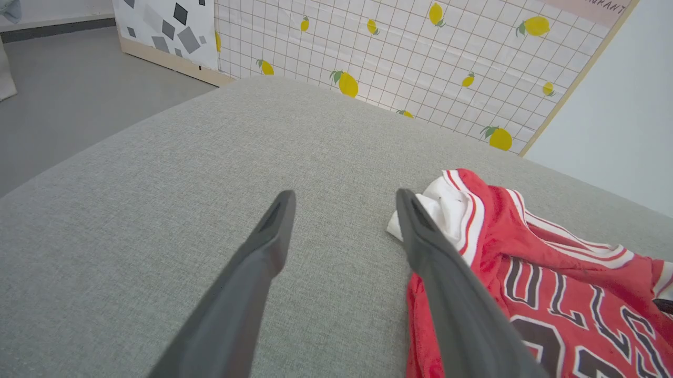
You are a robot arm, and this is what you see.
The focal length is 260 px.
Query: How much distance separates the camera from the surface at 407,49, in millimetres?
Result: 828 mm
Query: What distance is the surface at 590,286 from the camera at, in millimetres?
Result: 205 mm
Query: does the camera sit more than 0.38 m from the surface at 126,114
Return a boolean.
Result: True
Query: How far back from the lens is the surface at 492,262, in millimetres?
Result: 203 mm
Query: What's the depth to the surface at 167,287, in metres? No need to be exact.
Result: 0.17 m
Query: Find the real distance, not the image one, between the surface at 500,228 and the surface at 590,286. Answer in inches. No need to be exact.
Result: 3 in
